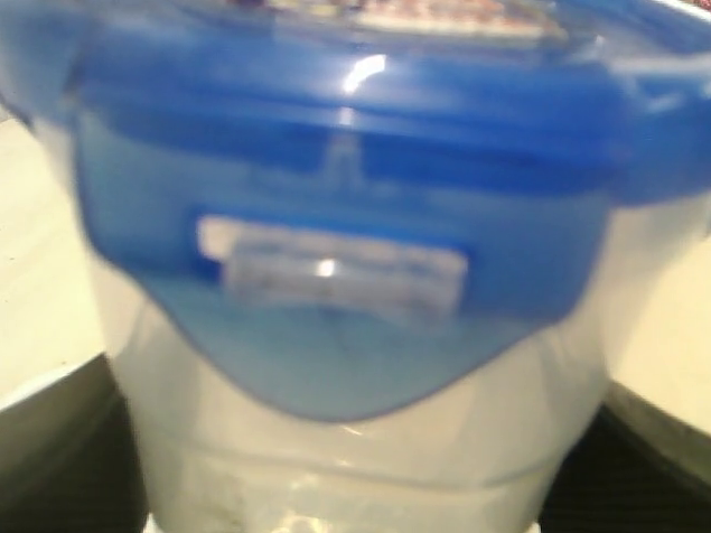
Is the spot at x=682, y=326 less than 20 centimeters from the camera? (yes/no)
No
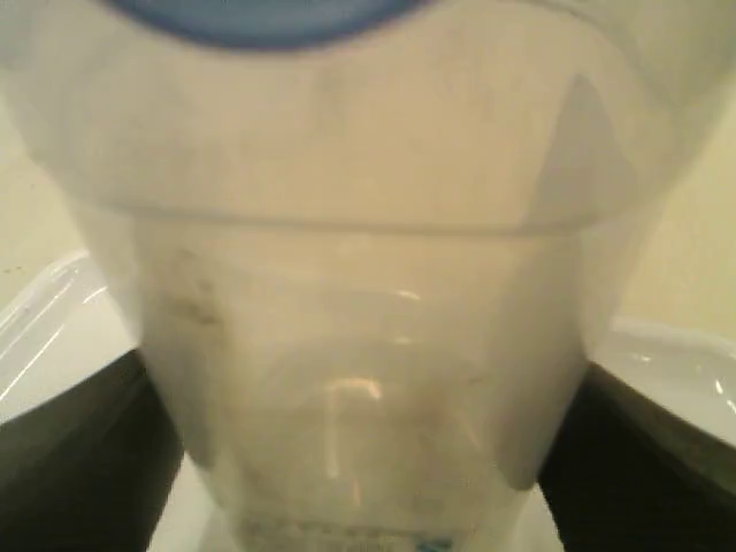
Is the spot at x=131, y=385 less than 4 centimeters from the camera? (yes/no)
No
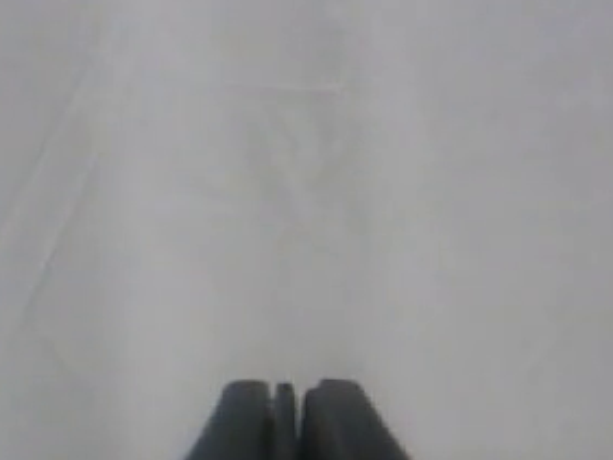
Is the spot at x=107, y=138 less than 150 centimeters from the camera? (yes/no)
Yes
